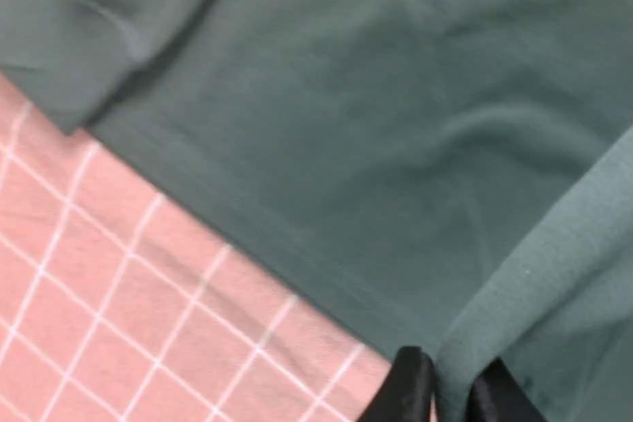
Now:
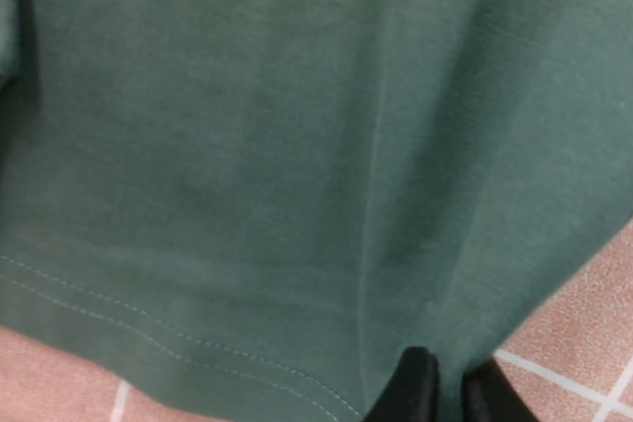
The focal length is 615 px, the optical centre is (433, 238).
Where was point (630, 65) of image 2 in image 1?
out of view
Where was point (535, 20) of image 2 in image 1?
out of view
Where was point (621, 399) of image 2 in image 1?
out of view
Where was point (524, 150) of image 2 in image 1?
out of view
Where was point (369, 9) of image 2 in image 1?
out of view
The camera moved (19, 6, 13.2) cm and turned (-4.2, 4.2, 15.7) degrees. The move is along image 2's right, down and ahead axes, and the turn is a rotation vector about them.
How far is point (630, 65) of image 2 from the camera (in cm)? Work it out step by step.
In image 1: out of view, so can't triangulate
Estimated depth ≈ 12.2 cm
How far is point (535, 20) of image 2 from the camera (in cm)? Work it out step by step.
In image 1: out of view, so can't triangulate
Estimated depth ≈ 12.3 cm
